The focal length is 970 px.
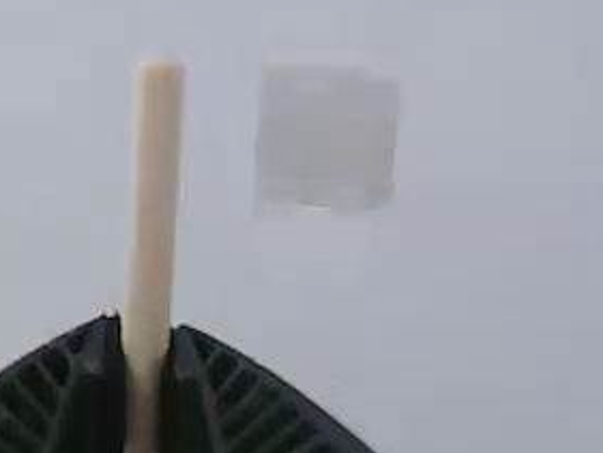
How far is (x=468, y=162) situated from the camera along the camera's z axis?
388mm

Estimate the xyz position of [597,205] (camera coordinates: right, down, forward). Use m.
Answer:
(0.113, -0.009, 0.393)

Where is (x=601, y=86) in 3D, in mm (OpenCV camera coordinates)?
(114, -54, 386)

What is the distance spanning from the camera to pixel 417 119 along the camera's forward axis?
384mm

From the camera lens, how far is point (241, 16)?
1.229 feet

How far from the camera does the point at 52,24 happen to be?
37.2cm

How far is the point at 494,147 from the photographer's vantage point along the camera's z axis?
388 mm

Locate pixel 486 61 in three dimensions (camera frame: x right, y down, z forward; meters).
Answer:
(0.071, -0.064, 0.382)

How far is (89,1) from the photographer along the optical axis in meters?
0.371

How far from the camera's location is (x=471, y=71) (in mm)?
382

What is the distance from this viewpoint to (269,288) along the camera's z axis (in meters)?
0.393

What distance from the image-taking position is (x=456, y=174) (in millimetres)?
389
